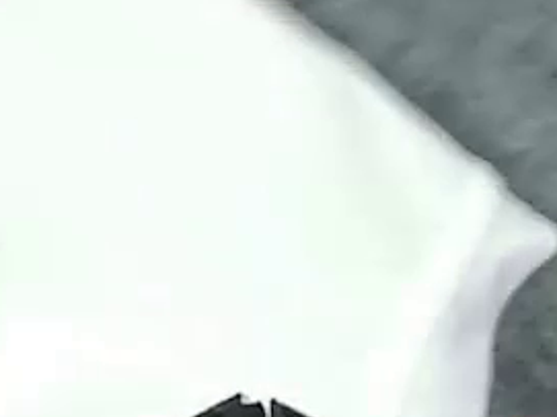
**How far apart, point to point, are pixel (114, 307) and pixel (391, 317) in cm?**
About 6.2 centimeters.

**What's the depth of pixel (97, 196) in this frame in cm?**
About 20.0 centimeters.

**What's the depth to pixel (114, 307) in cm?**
About 20.6 centimeters.

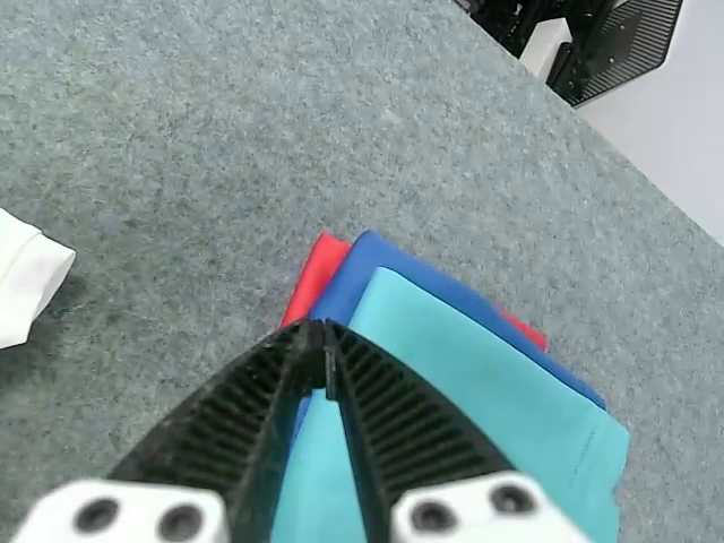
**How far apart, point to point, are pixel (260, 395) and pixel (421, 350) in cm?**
About 16.6 centimeters.

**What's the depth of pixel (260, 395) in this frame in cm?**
About 10.3 centimeters.

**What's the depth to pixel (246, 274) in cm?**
About 30.3 centimeters.

